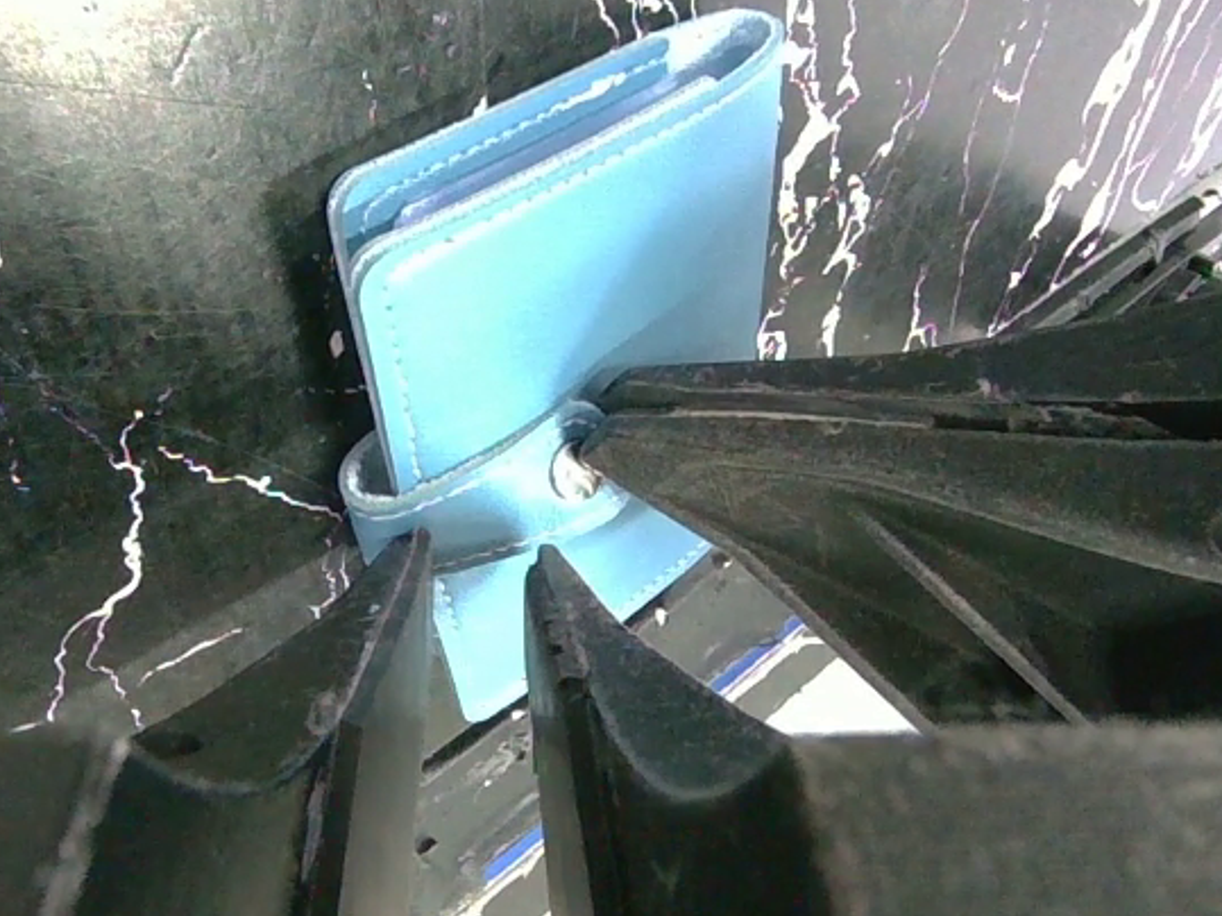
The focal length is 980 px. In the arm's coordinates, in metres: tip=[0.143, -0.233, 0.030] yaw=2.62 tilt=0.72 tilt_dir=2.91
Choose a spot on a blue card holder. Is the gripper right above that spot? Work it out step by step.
Blue card holder: pixel (554, 239)
Going straight down, the gripper lands at: (470, 547)
Offset right in the image ≈ 0.012 m
Offset up in the image ≈ 0.049 m
Image right, in the arm's axes = (cos(yaw), sin(yaw)) = (cos(2.62), sin(2.62)) = (-0.867, 0.498)
Image up, in the arm's axes = (-sin(yaw), cos(yaw)) = (-0.498, -0.867)
Move = offset right × image right + offset up × image up = 0.012 × (-0.867, 0.498) + 0.049 × (-0.498, -0.867) = (-0.035, -0.037) m
Target = tip + move = (0.143, -0.233) + (-0.035, -0.037) = (0.108, -0.270) m
Length of the move = √((-0.035)² + (-0.037)²) = 0.051 m
Lined up (within 0.02 m)? 0.051 ≥ 0.02, so no
